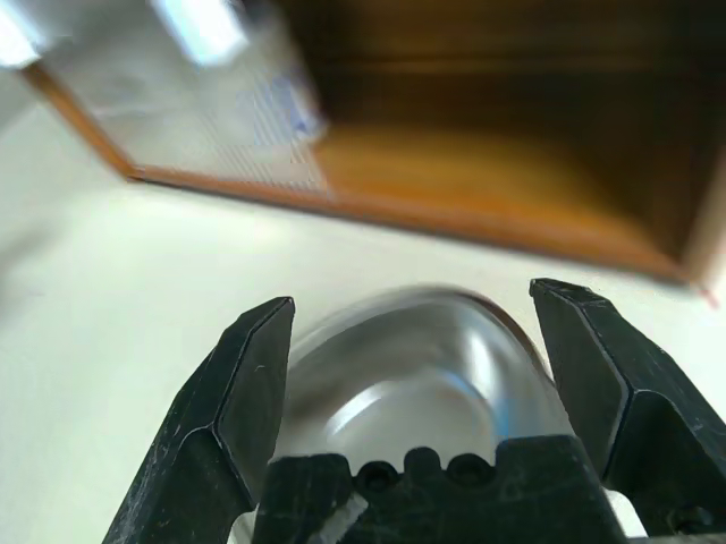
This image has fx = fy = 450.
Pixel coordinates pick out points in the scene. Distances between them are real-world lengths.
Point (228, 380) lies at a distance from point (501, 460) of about 1.7 inches.
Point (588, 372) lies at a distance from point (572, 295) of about 0.7 inches.
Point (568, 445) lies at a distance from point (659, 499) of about 0.8 inches.
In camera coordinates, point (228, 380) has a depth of 2.9 inches.
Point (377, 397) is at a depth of 8.0 inches.
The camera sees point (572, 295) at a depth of 3.6 inches.
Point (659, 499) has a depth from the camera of 2.6 inches.
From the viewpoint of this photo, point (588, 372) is 3.1 inches away.
